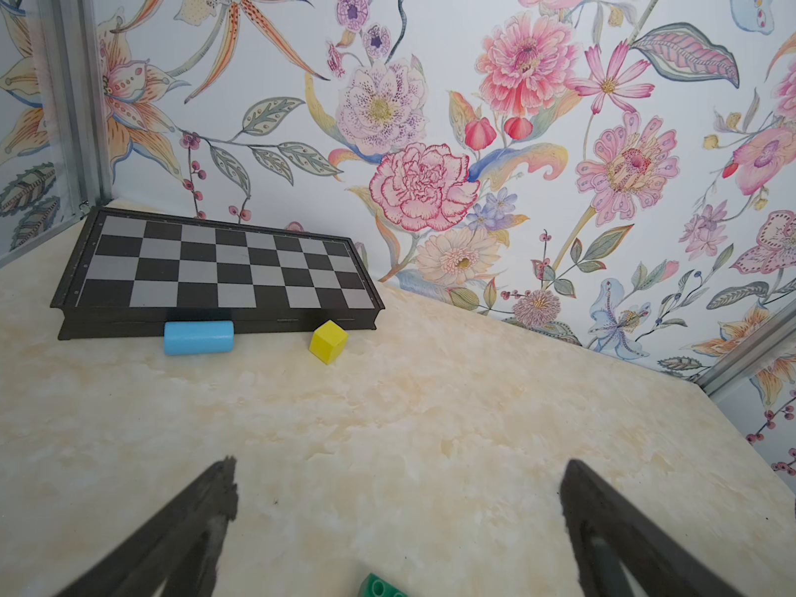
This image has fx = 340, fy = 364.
### Tell me if the light blue cylinder is further right than the fingers. Answer in JSON.
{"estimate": false}

### Would moving the gripper 0.45m in its pointing direction leave it still before the light blue cylinder? Answer in JSON.
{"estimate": false}

### Am I, at my fingertips, closer than 0.14m to the yellow cube? Answer in JSON.
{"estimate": false}

### distance left right from fingers to the chessboard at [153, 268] in metres? Answer in JSON. Count right as positive.
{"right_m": -0.251}

### Project the fingertip-to-chessboard vector onto the approach axis: how long is it in metres? Answer in JSON.
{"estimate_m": 0.252}

